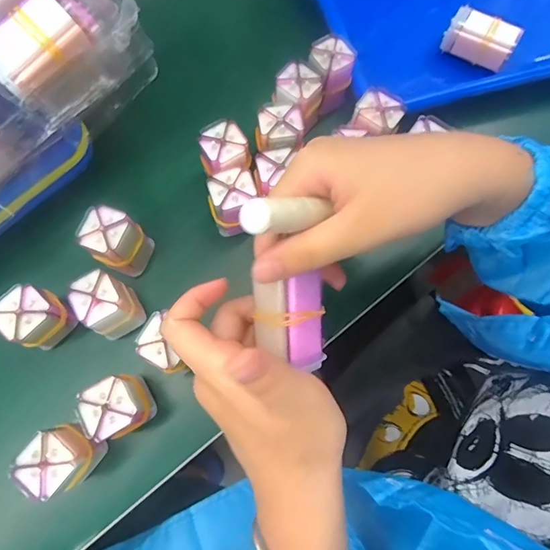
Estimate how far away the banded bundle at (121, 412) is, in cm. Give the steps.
Edge pixels: (80, 424), (149, 389)
Actual span ≈ 5.3 cm
Apparent span = √((149 − 80)² + (424 − 389)²) = 77 px
Focal length ≈ 430 px
Depth = focal length × actual span / apparent span = 430 × 5.3 / 77 = 29.6 cm
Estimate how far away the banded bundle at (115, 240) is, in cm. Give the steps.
Edge pixels: (81, 222), (151, 257)
Actual span ≈ 5.9 cm
Apparent span = √((151 − 81)² + (257 − 222)²) = 78 px
Depth = focal length × actual span / apparent span = 430 × 5.9 / 78 = 32.5 cm
